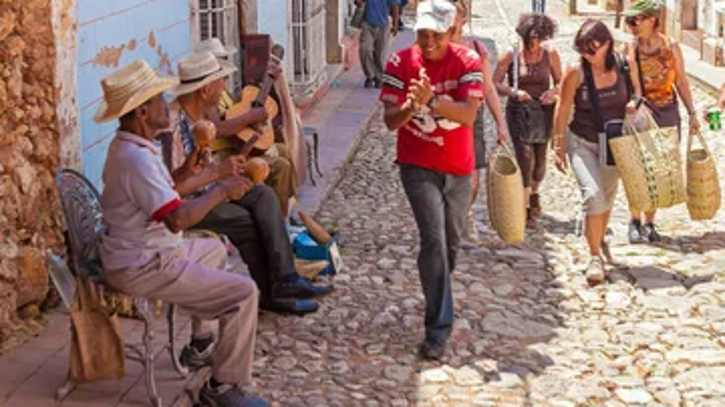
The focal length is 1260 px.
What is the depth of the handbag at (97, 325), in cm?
419.9
